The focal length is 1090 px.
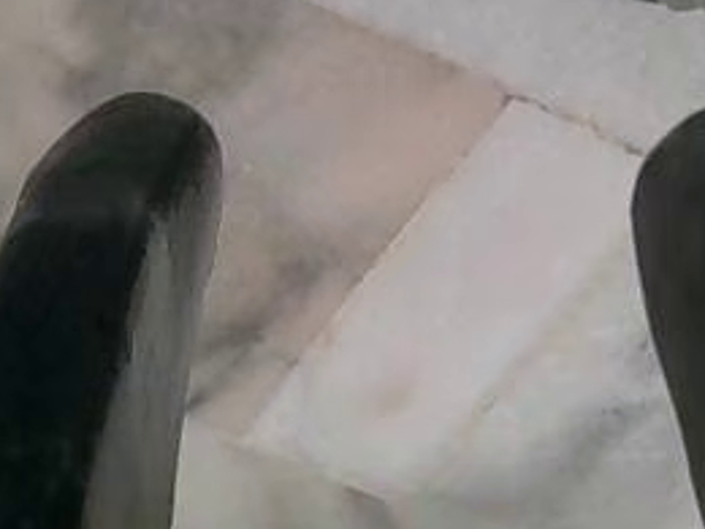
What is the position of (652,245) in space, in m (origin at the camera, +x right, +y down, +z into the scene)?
(0.028, -0.002, 0.102)

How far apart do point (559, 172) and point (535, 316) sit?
95mm

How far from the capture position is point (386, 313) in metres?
0.68

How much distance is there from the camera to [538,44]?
599 millimetres

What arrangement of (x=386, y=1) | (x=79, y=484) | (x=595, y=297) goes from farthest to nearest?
(x=595, y=297), (x=386, y=1), (x=79, y=484)

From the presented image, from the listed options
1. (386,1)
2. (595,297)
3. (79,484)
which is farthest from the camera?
(595,297)

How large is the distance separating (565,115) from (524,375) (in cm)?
17.3

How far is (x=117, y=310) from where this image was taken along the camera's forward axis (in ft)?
0.23

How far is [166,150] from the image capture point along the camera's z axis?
0.291ft

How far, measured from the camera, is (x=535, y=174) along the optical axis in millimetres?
633

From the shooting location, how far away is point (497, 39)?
59.9 centimetres

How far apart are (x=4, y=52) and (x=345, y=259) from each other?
0.766 ft

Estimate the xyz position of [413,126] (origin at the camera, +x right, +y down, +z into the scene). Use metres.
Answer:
(0.035, -0.080, 0.624)

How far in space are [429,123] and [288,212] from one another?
10.0 centimetres

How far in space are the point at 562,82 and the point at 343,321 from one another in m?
0.20

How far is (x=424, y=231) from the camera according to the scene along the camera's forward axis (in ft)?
2.14

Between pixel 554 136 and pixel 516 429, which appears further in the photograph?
pixel 516 429

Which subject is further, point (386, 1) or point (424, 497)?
point (424, 497)

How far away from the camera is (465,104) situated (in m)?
0.62

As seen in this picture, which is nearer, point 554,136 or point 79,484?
point 79,484

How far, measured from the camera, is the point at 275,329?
690 millimetres

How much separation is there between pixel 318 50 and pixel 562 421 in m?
0.28

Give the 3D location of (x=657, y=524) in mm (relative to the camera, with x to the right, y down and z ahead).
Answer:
(200, 168, 743)
